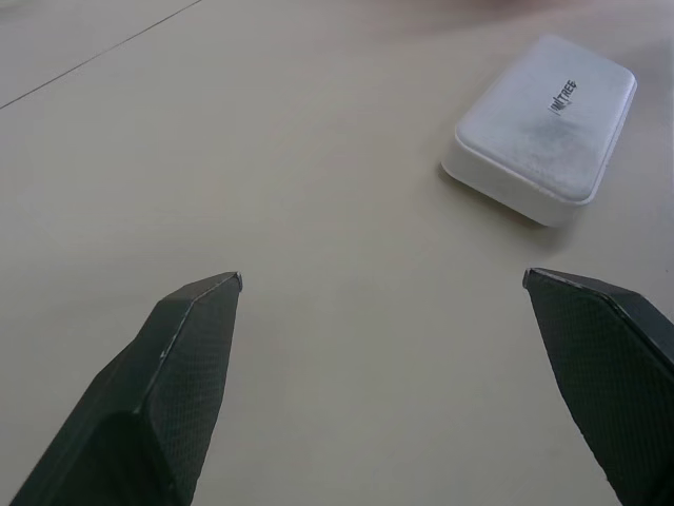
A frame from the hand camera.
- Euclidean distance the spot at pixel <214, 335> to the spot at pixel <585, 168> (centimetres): 20.3
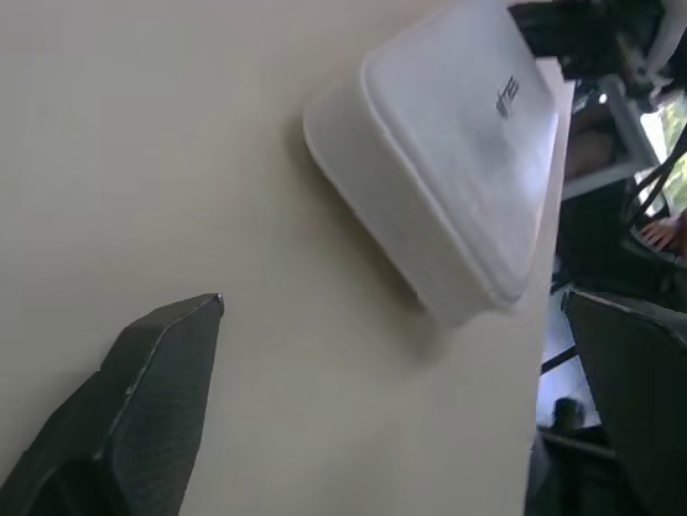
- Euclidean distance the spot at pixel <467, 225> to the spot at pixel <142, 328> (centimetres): 9.2
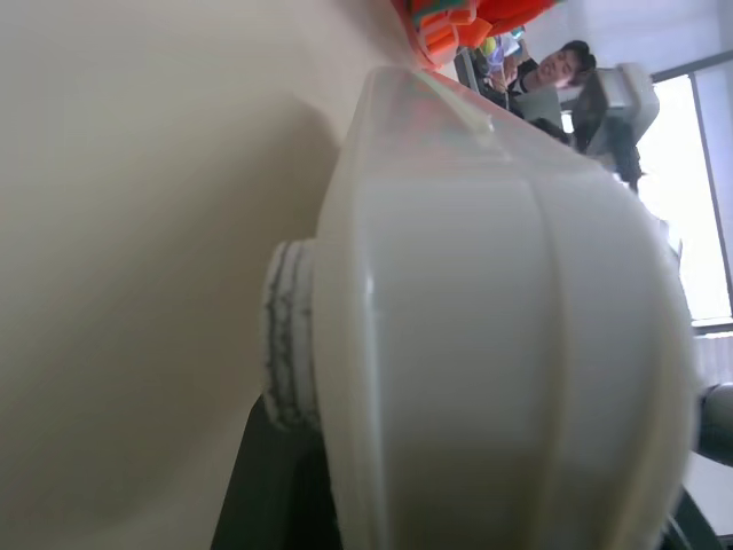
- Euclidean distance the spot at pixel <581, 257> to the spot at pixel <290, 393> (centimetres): 4.1
